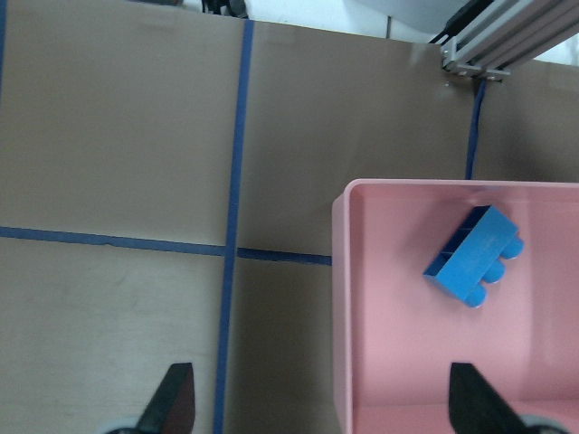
At what distance from the camera does the spot at pixel 109,79 appear?
=> 41.9 cm
The spot at pixel 187,92 from the spot at pixel 65,62, distance?
=> 12.2 cm
In this image, is the spot at pixel 555,183 over 70 cm away from the camera?
=> No
At what distance from the camera does the spot at pixel 295,250 appear?
=> 43.6 cm
what's the real distance the spot at pixel 271,294 to the spot at pixel 109,79
=> 27.2 cm
Does the gap between the lens and the spot at pixel 271,294 exceed 30 cm?
=> Yes
